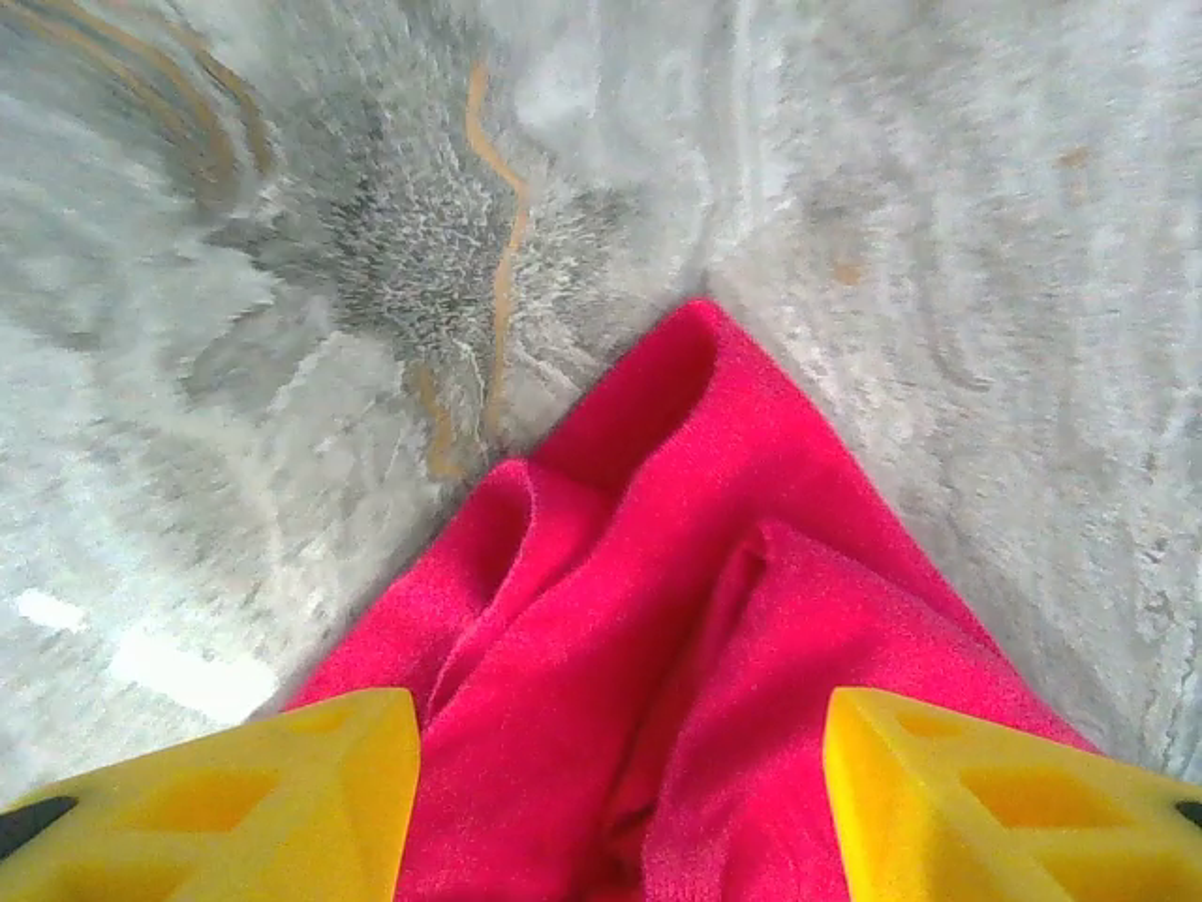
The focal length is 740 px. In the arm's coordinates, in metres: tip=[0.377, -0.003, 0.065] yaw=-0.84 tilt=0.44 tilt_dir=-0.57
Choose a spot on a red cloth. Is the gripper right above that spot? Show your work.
Red cloth: at (624, 639)
Going straight down, the gripper lands at: (519, 578)
Error right in the image ~ 0.021 m
Error up in the image ~ -0.019 m
Image right, in the arm's axes = (cos(yaw), sin(yaw)) = (cos(-0.84), sin(-0.84)) = (0.667, -0.745)
Image up, in the arm's axes = (-sin(yaw), cos(yaw)) = (0.745, 0.667)
Move = error right * image right + error up * image up = 0.021 * (0.667, -0.745) + (-0.019) * (0.745, 0.667) = (0.000, -0.028) m
Goal = tip + move = (0.377, -0.003) + (0.000, -0.028) = (0.377, -0.031) m
Length of the move = sqrt(0.000**2 + (-0.028)**2) = 0.028 m
Lined up (within 0.02 m)? 0.028 >= 0.02, so no
